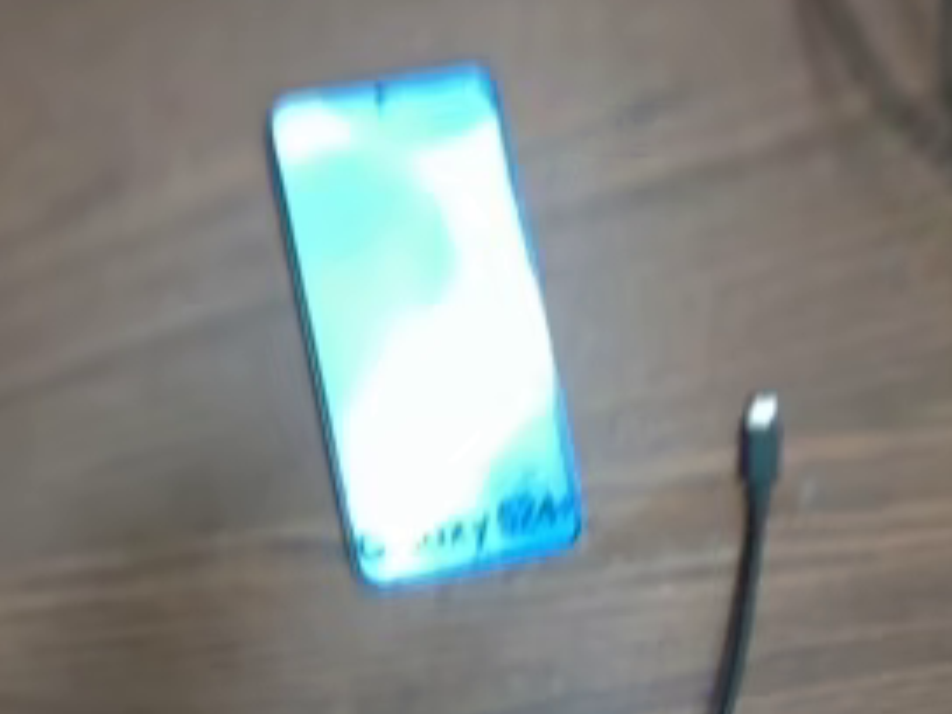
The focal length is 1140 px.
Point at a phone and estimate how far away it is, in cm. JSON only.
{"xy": [390, 155], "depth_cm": 36.4}
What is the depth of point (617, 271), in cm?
38.0
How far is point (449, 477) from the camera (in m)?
0.365
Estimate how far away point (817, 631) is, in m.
0.385
